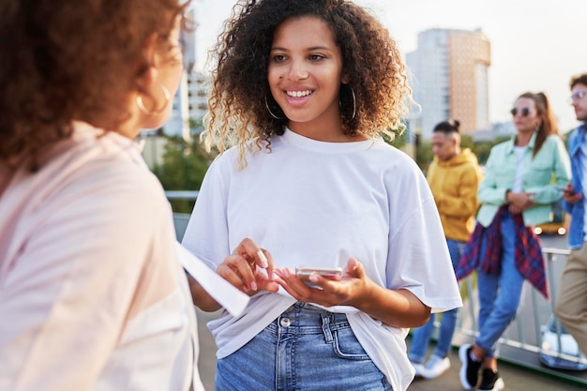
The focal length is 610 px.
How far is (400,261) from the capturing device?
1.66 metres

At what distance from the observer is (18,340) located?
736mm

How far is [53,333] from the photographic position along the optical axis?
0.75 meters

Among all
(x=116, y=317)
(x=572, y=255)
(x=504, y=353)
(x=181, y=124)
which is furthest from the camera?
(x=181, y=124)

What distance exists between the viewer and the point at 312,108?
1.73 metres

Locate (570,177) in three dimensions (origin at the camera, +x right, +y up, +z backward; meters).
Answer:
(1.94, 0.12, -4.28)

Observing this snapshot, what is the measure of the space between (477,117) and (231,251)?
17.8 feet

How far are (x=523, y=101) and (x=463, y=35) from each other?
215cm

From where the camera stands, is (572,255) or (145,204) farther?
(572,255)

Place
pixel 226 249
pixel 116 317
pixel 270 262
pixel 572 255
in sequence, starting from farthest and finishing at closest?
pixel 572 255, pixel 226 249, pixel 270 262, pixel 116 317

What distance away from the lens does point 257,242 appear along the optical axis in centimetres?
165

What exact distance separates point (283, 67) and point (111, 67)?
99 cm

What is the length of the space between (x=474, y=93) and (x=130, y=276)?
653cm

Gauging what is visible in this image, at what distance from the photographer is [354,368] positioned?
1.57 meters

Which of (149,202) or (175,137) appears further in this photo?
(175,137)

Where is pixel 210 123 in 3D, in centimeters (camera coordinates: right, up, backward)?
(-28, 24, -203)

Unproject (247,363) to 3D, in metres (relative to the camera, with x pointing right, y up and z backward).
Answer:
(-0.12, -0.44, -1.62)

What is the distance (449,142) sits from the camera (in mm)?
5066

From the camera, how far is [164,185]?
14.9 metres

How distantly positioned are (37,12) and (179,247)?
46 cm

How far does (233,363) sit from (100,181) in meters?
0.99

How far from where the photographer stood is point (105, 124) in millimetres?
889

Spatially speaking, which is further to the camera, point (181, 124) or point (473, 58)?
point (181, 124)
